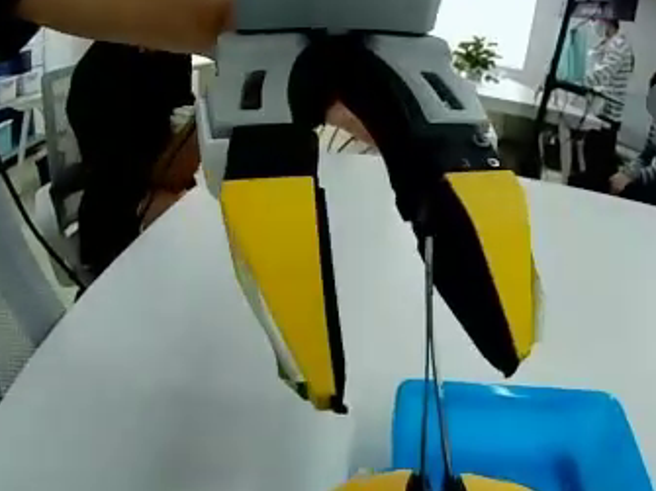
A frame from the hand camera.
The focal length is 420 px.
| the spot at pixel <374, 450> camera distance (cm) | 21.1 |
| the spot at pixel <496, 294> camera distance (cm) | 8.3 |
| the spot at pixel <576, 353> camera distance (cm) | 27.4 |
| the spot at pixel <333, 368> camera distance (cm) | 7.7 |
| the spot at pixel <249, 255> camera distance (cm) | 8.4 |
